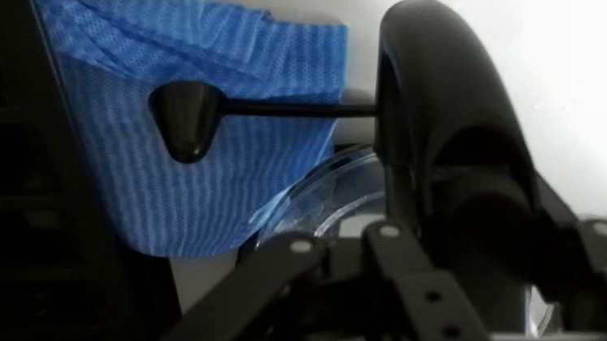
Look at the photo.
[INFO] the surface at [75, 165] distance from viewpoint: 11 inches
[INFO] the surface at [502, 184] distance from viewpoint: 6 inches
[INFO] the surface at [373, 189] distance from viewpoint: 11 inches
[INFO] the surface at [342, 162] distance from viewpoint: 12 inches
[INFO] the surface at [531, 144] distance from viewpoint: 12 inches
